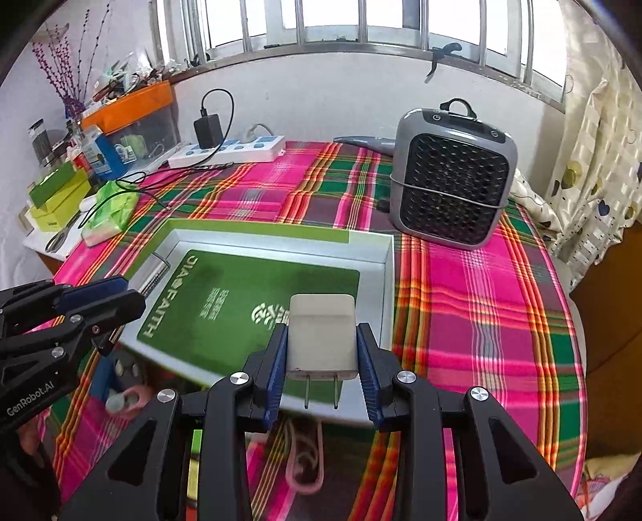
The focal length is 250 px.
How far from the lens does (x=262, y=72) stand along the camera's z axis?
44.3cm

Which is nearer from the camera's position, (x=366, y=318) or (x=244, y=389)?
(x=244, y=389)

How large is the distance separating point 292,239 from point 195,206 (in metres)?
0.187

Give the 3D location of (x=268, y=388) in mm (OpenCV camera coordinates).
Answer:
(-17, 40, 74)

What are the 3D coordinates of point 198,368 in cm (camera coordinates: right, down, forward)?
(-9.3, 7.6, 16.2)

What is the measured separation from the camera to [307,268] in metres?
0.223

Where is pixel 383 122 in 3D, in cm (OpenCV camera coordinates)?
(14.9, -34.2, 48.9)

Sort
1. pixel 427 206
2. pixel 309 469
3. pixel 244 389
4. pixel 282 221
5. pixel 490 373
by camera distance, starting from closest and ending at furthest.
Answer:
pixel 244 389
pixel 309 469
pixel 490 373
pixel 427 206
pixel 282 221

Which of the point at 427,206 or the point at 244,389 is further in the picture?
the point at 427,206

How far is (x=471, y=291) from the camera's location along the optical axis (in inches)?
7.78

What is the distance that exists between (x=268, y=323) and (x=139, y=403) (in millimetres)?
125

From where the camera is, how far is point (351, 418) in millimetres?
138

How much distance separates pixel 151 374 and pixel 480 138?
1.035 feet

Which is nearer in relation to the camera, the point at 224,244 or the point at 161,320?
the point at 161,320

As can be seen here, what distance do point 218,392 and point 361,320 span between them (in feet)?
0.439

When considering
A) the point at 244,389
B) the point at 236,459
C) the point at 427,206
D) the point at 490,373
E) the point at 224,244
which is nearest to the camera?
the point at 236,459

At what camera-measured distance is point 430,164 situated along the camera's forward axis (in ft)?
0.589

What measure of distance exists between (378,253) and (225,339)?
5.83 inches

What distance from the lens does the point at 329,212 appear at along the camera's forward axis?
0.277 meters

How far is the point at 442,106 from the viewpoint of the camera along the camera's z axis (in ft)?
0.608

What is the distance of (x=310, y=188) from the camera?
0.323 m

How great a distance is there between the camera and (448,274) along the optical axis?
212 mm

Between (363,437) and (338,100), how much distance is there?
605 millimetres
